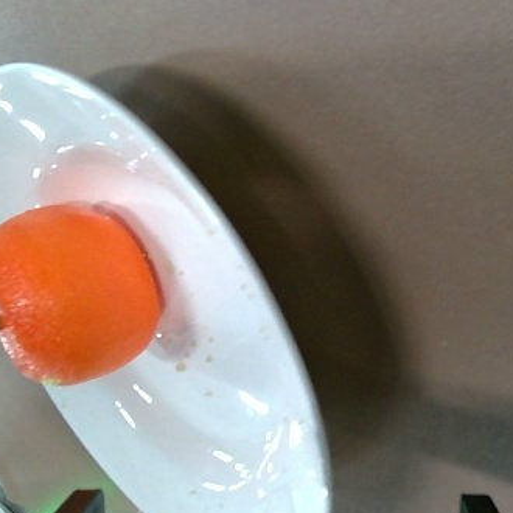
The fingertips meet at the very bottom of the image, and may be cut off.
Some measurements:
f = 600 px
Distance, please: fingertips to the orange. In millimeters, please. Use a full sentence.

From the fingertips, the distance to the orange comes to 108 millimetres.

